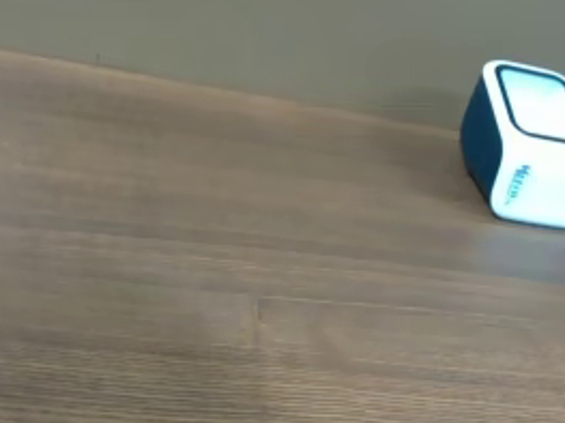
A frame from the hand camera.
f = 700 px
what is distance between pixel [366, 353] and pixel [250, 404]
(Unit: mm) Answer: 77 mm.
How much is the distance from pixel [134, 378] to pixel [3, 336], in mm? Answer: 65 mm.
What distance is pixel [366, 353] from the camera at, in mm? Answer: 372 mm.
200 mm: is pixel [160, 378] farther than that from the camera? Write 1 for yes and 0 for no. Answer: 1
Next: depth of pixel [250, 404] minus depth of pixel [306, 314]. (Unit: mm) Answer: -63 mm.
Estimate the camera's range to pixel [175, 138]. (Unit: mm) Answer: 521 mm.
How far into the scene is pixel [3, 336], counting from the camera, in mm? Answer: 328 mm.
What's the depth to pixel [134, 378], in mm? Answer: 323 mm.
